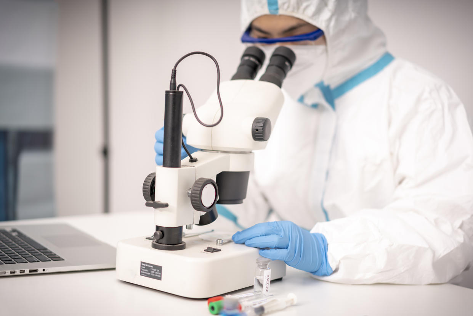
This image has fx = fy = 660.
Does the blue nitrile glove at (x=288, y=245) lie farther from the camera than the face mask at (x=301, y=68)? Yes or no?
no
Is the microscope base at (x=190, y=267) less than 0.34 meters from the camera? Yes or no?
no
In this image, is the vaccine vial at (x=262, y=276) over 2.1 meters away from the camera? Yes or no?
no
If you measured from the camera, would the black cable at (x=190, y=98) or the point at (x=295, y=17) be closer?
black cable at (x=190, y=98)
Where along the depth axis is the microscope at (x=206, y=182), counting from the camera, in m?
0.849
At what distance from the camera does the point at (x=448, y=241) appear, in m?
0.971
